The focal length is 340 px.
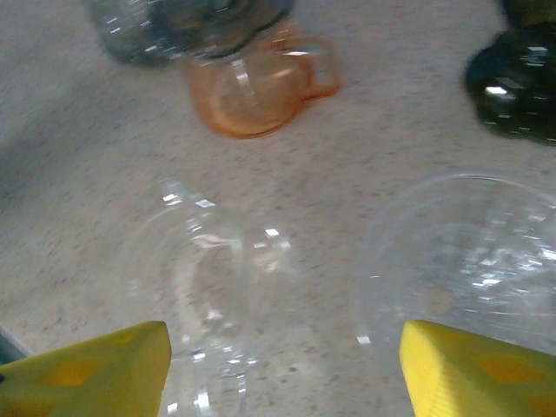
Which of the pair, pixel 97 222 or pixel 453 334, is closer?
pixel 453 334

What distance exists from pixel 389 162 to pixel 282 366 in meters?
0.16

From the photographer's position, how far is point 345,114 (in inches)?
10.56

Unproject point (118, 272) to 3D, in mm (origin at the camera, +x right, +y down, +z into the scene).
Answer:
(-126, 47, 265)

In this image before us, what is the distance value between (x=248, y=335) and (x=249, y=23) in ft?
0.64

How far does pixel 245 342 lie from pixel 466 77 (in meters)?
0.25

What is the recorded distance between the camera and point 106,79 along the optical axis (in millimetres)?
335

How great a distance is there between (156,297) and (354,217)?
6.18 inches

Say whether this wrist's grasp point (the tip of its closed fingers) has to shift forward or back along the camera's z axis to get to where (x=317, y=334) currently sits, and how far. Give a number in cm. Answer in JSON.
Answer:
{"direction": "forward", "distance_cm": 12.9}

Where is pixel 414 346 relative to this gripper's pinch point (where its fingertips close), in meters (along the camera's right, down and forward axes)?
(0.032, -0.001, -0.009)

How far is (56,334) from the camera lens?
0.26 m

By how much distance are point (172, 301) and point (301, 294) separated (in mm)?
96

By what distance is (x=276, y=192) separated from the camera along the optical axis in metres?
0.26

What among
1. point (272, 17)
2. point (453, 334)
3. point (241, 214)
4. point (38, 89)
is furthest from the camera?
point (38, 89)

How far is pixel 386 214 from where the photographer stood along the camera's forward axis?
23.7 centimetres

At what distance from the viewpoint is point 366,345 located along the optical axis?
214mm

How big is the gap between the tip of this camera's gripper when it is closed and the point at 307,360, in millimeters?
140

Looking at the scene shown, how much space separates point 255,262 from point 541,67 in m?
0.23

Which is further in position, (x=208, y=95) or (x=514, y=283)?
(x=208, y=95)

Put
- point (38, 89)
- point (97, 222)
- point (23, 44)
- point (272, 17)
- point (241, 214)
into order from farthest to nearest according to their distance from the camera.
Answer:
point (23, 44)
point (38, 89)
point (97, 222)
point (241, 214)
point (272, 17)

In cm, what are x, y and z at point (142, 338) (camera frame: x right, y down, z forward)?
(-3.2, 2.9, 7.9)

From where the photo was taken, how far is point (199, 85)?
29.0 cm

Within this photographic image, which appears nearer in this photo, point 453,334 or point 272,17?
point 453,334

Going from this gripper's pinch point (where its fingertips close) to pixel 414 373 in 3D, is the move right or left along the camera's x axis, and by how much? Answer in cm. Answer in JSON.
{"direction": "right", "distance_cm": 3.3}

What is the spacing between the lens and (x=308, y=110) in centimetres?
27.6

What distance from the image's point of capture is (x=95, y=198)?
0.29m

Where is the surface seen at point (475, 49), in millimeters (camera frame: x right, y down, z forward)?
(153, -126, 262)
